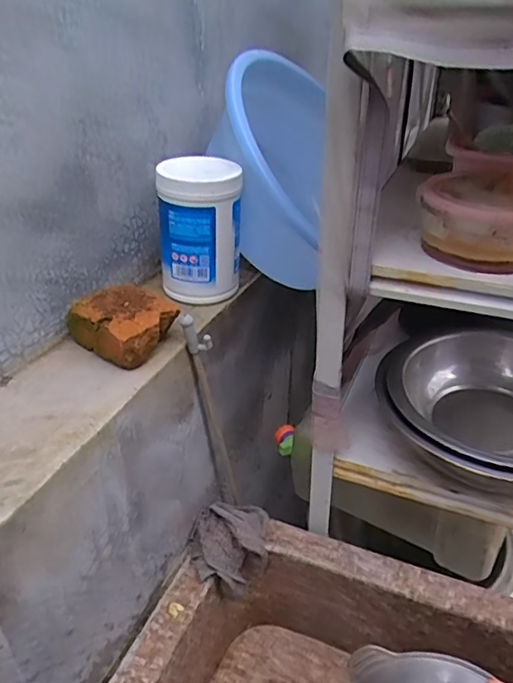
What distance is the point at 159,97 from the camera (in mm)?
698

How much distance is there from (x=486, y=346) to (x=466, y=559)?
11.74 inches

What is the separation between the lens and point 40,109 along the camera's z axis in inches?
20.83

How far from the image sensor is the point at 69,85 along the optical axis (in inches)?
22.01

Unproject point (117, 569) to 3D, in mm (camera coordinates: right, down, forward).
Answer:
(-146, 241, 578)

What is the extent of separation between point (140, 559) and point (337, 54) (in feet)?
1.79

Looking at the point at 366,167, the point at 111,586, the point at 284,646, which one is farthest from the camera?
the point at 284,646

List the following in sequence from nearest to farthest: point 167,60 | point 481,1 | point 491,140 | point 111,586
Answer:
1. point 481,1
2. point 111,586
3. point 491,140
4. point 167,60

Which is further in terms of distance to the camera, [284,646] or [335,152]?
[284,646]

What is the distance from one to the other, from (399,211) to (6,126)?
1.683 ft

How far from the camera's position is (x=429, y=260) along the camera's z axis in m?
0.56

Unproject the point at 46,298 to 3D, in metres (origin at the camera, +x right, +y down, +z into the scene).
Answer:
(-0.223, -0.045, 0.581)

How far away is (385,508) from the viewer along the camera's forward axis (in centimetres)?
84.3

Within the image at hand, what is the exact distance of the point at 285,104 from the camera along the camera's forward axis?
828 millimetres

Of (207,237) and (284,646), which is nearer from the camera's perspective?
(207,237)

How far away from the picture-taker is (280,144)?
0.88m

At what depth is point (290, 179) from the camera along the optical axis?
2.972 feet

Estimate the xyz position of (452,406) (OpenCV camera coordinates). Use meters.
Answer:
(0.277, 0.092, 0.775)

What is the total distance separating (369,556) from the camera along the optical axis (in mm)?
715

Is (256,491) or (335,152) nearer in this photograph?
(335,152)

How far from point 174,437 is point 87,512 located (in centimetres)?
15.3

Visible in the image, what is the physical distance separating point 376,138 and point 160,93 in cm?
32.3

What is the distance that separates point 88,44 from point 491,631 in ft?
2.59
